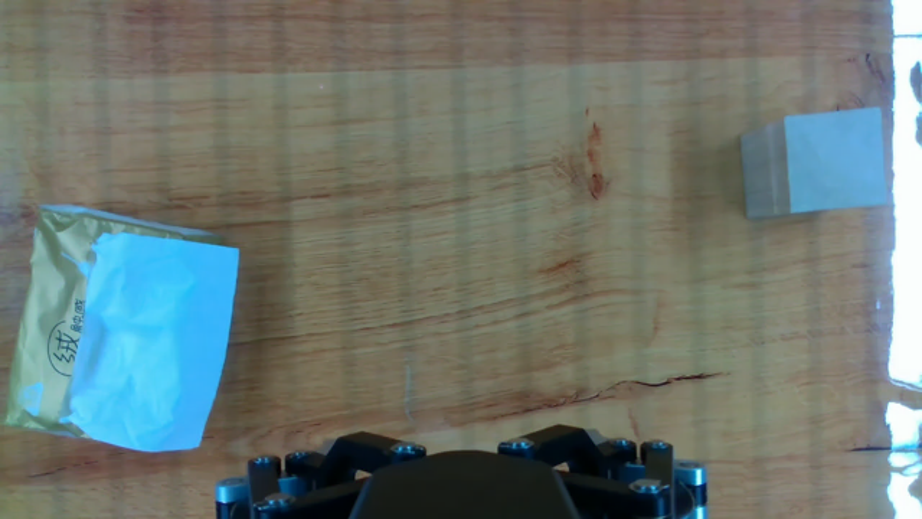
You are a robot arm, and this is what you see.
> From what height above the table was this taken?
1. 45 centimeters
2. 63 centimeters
1
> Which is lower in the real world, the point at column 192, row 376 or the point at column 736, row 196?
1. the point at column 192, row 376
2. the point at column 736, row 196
2
